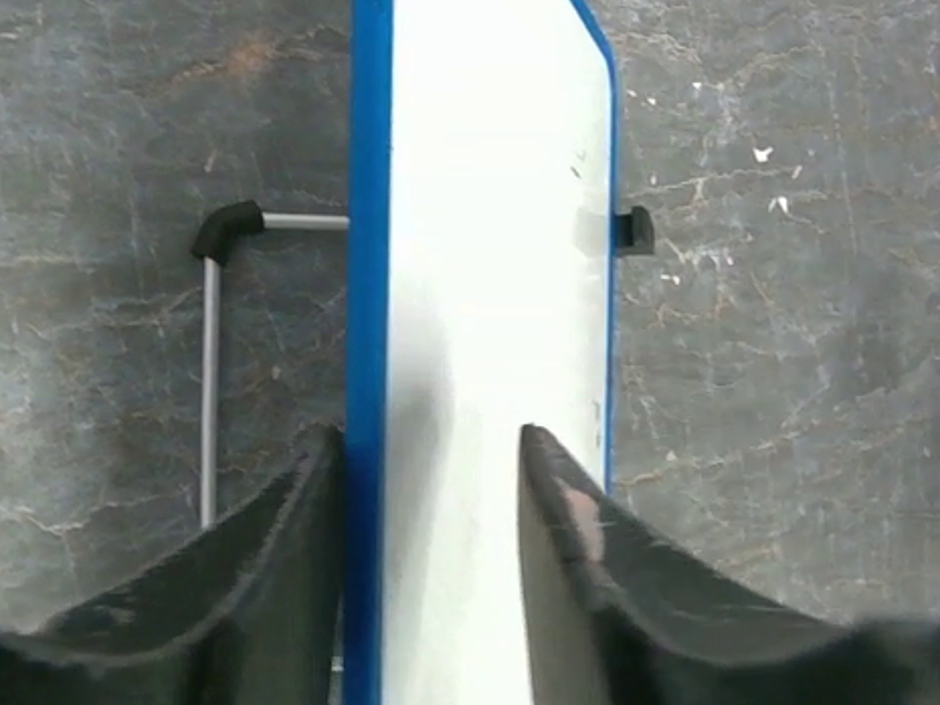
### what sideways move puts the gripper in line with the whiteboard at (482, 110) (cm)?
Close to 1cm right.

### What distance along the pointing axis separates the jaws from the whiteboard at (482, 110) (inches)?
Something like 3in.

